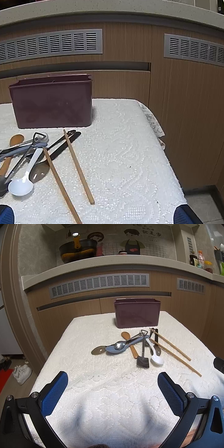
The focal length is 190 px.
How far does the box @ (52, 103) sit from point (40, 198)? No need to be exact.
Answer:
22 centimetres.
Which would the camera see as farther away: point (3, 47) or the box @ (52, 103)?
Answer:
Point (3, 47).
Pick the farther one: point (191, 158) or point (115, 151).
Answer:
Point (191, 158).
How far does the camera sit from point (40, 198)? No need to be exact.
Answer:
22 centimetres.
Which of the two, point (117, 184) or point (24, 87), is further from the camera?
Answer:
Point (24, 87).
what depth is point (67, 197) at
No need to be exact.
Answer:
22 centimetres.
